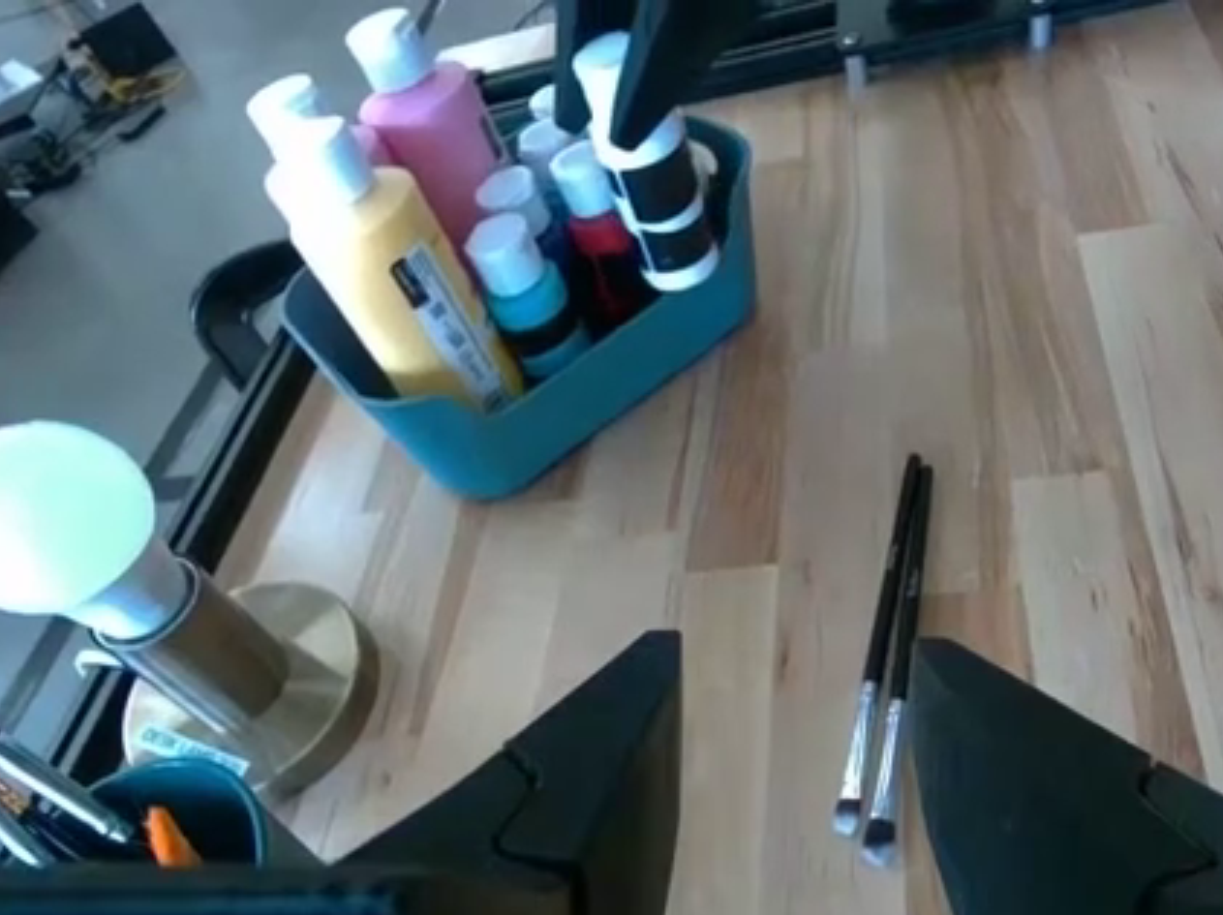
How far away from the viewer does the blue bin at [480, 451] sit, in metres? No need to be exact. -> about 0.39 metres
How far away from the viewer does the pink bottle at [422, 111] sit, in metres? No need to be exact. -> about 0.37 metres
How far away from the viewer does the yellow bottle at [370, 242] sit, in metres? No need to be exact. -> about 0.33 metres
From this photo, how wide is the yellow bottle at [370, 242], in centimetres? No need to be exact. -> about 5 centimetres
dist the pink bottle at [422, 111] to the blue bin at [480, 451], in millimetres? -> about 137 millimetres
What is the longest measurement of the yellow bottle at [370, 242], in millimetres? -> about 111 millimetres
